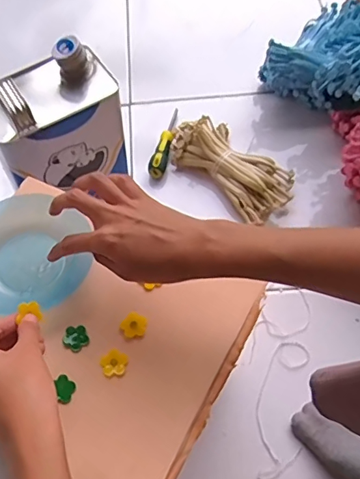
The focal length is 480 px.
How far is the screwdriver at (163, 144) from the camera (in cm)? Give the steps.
Edges: (177, 108), (153, 179)
True size across the line of sight ≈ 13.1 cm
Size in the image = √((177 - 153)² + (179 - 108)²) = 75 px
Distance = focal length × true size / size in the image = 480 × 13.1 / 75 = 83.8 cm
